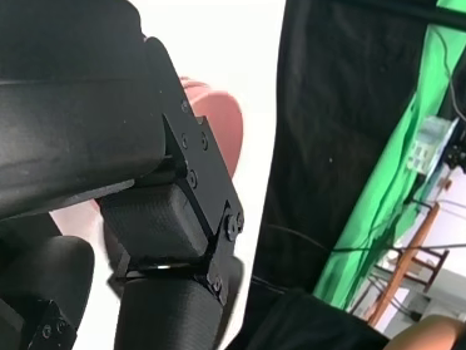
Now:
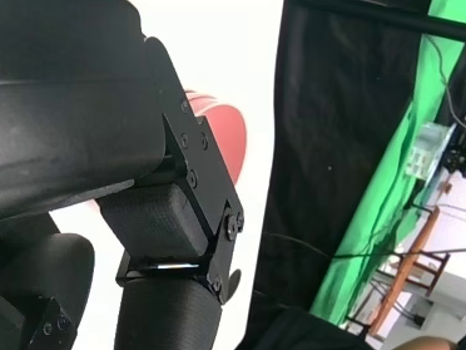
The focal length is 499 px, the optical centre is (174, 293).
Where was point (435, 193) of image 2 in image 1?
[435, 189]
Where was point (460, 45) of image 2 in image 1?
[465, 37]
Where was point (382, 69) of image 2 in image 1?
[386, 60]
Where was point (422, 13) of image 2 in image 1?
[429, 3]
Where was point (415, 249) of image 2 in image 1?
[414, 244]
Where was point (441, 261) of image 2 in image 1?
[439, 257]
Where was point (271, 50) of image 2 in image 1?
[274, 36]
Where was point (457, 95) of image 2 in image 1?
[461, 90]
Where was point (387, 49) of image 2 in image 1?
[392, 40]
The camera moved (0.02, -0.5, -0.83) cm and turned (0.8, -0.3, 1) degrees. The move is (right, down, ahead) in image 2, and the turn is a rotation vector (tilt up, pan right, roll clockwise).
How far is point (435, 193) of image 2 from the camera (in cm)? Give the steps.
In image 1: (435, 189)
Lens distortion: small
Corrected for the turn = (435, 189) rotated by (-0.8, 0.3, -1) degrees = (436, 191)
Disparity in y = 191 - 193 = -2 px, too small to triangulate
Depth ≈ 136.5 cm
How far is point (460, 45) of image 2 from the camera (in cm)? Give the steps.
In image 1: (465, 37)
Lens distortion: small
Corrected for the turn = (465, 37) rotated by (-0.8, 0.3, -1) degrees = (462, 40)
Disparity in y = 40 - 45 = -5 px, too small to triangulate
Depth ≈ 85.8 cm
